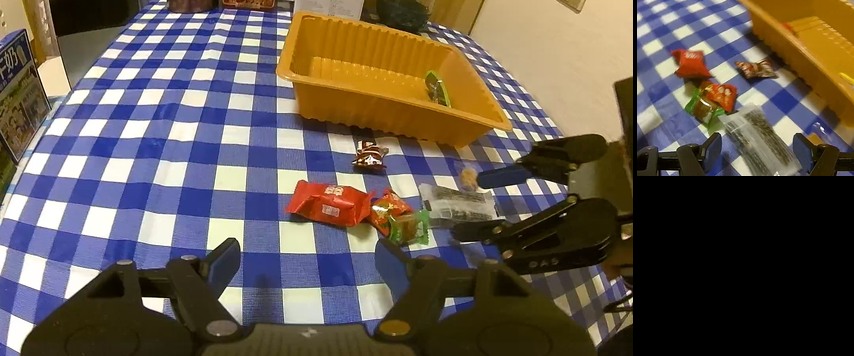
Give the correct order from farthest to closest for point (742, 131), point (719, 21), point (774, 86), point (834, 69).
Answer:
point (719, 21)
point (834, 69)
point (774, 86)
point (742, 131)

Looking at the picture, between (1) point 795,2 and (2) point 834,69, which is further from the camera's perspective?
(1) point 795,2

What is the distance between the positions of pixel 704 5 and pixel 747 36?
12.6 cm

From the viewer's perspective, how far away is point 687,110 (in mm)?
202

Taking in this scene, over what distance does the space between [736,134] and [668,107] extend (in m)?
0.090

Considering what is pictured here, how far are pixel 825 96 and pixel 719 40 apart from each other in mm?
174

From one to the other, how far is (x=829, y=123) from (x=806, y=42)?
0.492 feet

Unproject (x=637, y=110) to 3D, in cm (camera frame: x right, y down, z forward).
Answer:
(-12.9, 2.6, 19.6)

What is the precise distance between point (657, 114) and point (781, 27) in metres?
0.173

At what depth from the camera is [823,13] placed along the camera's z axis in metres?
0.341

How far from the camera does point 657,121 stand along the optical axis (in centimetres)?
19.2

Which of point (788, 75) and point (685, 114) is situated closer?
point (685, 114)

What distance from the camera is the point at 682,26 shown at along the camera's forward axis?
29.3cm

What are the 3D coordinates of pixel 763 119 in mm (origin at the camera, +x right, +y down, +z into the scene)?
(18, 32, 185)

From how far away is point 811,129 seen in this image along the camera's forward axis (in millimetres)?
201

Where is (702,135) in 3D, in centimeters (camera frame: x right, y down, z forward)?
(-4.5, 5.0, 18.9)

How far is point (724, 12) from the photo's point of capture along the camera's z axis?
0.328 metres

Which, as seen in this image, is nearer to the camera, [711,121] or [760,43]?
[711,121]

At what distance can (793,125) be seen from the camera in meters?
0.204

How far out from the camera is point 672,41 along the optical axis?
270 millimetres

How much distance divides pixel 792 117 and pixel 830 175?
0.149 meters

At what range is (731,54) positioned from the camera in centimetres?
26.5

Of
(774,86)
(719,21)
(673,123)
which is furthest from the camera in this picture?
(719,21)
